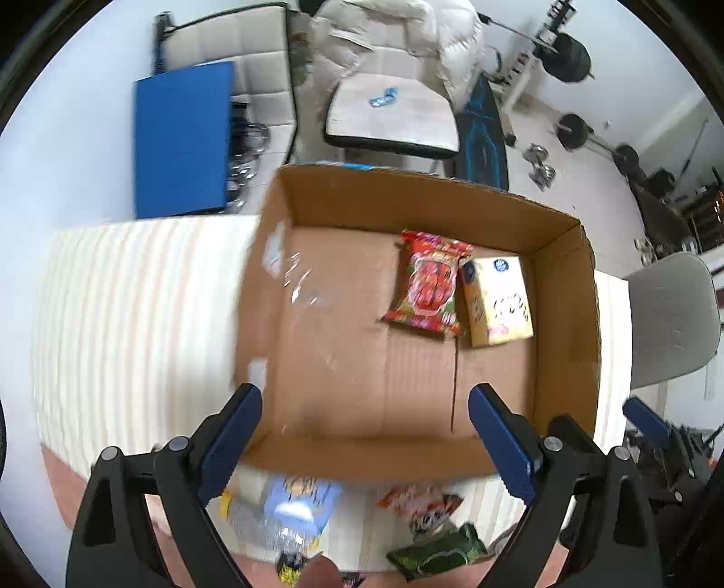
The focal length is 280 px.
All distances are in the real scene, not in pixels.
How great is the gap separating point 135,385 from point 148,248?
0.638 feet

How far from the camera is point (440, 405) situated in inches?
11.55

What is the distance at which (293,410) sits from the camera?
279 millimetres

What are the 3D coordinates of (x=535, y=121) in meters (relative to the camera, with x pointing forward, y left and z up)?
(1.382, -1.231, 1.338)

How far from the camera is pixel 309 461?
0.660ft

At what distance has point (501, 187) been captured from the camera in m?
1.098

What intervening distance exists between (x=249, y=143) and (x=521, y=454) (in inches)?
34.78

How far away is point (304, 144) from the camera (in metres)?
1.062

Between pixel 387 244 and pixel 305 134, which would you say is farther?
pixel 305 134

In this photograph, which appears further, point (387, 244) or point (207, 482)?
point (387, 244)

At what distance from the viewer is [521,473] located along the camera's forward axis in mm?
64

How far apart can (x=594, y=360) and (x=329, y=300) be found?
300mm

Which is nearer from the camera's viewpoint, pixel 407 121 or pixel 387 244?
pixel 387 244

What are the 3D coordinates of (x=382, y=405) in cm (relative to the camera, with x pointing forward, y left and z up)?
(28.8, -2.0, -10.7)

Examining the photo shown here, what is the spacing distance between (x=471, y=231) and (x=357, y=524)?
38.3 cm

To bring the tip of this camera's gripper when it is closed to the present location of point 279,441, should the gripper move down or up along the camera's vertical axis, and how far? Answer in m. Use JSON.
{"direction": "down", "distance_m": 0.096}

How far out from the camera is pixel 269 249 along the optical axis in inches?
9.44

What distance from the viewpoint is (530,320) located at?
26.9 centimetres

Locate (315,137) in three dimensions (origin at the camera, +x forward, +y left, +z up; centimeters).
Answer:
(104.7, 21.3, 74.7)

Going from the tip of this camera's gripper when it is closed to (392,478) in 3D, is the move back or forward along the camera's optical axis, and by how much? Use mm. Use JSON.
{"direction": "forward", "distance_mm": 51}

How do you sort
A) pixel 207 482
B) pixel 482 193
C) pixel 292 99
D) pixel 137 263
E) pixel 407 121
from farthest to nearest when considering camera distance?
pixel 407 121
pixel 292 99
pixel 137 263
pixel 482 193
pixel 207 482

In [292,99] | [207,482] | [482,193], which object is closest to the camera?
[207,482]

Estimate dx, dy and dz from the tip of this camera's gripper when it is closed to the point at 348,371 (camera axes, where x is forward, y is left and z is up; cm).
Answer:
(16.2, 1.6, -3.4)

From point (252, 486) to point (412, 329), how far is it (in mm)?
274

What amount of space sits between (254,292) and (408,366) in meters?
0.179

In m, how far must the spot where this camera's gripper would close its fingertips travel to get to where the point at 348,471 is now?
0.111

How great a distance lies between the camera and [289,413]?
278 mm
